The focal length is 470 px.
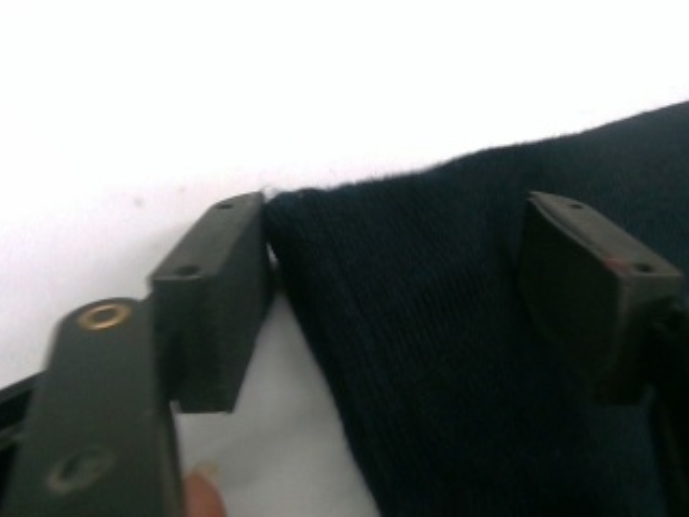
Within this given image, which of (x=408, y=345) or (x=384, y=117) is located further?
(x=384, y=117)

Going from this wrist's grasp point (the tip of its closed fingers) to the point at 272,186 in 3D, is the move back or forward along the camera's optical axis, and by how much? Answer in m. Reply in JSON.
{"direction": "forward", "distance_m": 0.023}

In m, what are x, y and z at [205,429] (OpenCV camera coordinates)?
(-0.035, 0.043, 0.120)

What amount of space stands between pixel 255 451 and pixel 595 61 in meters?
0.170

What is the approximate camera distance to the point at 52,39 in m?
0.138

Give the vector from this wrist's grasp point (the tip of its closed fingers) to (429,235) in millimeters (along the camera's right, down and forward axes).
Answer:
(10, -1, 10)

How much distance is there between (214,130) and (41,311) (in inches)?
2.50

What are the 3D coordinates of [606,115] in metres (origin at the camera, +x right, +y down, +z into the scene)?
(0.090, -0.049, 0.155)

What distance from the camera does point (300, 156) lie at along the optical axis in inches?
5.36

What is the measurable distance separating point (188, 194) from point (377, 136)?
57 mm

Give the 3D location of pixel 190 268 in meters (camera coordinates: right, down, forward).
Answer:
(-0.026, 0.002, 0.080)

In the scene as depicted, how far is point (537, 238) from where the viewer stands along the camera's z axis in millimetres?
102

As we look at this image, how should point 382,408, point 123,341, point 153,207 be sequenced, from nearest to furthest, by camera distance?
point 123,341 < point 382,408 < point 153,207

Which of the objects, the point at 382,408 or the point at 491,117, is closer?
the point at 382,408

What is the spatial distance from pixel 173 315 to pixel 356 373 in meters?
0.042

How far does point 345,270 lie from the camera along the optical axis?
108 mm

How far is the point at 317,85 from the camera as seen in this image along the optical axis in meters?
0.144

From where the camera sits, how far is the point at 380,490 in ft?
0.329

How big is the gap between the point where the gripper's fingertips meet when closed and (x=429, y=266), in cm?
1.2

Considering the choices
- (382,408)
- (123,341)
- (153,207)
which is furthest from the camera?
(153,207)

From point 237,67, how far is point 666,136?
0.140 m

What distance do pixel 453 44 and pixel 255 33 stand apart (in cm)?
6.5

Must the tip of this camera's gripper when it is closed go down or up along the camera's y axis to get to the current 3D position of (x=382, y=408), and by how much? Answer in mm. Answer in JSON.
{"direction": "down", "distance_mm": 37}

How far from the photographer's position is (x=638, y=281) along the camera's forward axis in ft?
0.244

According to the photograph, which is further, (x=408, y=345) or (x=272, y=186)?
(x=272, y=186)

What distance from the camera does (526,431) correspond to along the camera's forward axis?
4.03 inches

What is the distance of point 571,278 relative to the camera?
0.090m
